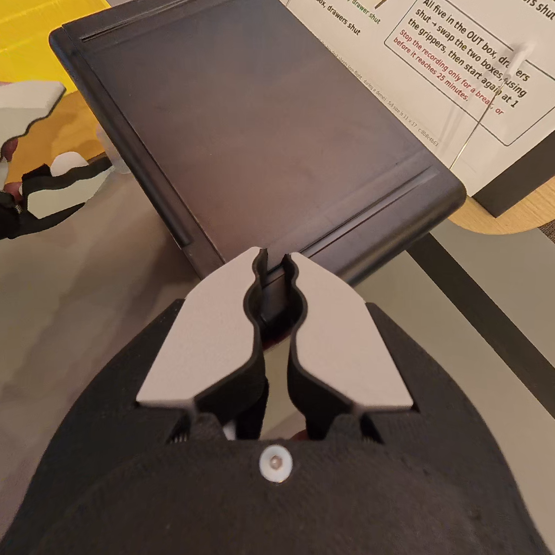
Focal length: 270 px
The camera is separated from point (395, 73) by 21.9cm.
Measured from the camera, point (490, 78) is 19.3cm away.
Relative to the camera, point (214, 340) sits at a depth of 7.8cm.
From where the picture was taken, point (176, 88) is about 17.4cm away.
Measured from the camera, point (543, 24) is 17.5cm away.
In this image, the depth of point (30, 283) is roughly 35.0cm.
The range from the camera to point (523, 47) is 18.1cm.
